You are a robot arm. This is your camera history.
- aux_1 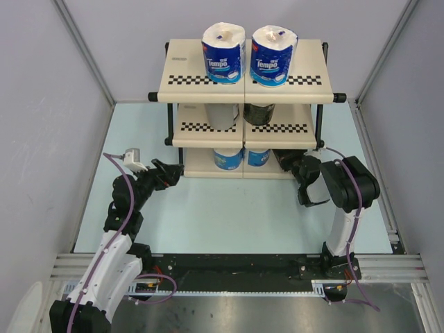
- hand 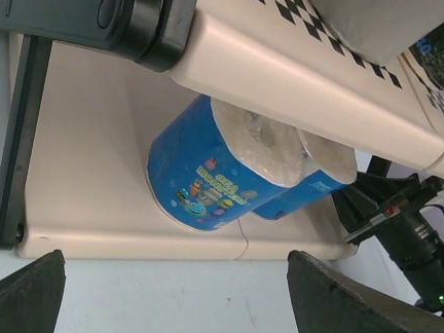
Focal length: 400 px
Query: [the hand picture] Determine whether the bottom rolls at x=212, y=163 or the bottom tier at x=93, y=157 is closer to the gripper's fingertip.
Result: bottom rolls
